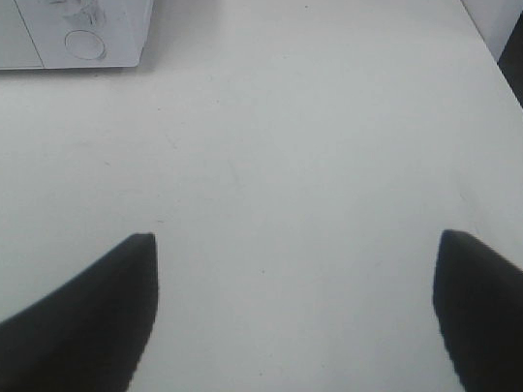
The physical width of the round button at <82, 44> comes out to 36 mm.
